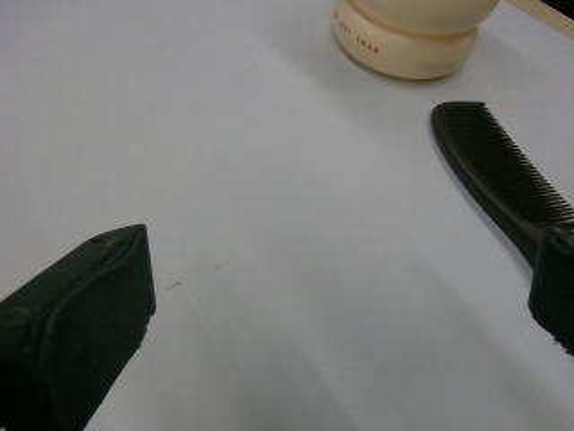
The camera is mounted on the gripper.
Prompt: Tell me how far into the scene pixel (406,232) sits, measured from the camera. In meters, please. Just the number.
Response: 0.192

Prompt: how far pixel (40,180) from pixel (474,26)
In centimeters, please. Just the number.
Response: 25.5

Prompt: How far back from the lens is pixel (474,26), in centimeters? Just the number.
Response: 23.1

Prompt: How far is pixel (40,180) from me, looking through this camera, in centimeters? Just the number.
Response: 19.0

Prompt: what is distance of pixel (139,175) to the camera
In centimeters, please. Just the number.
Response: 19.7

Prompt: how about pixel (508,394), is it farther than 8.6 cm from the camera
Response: yep

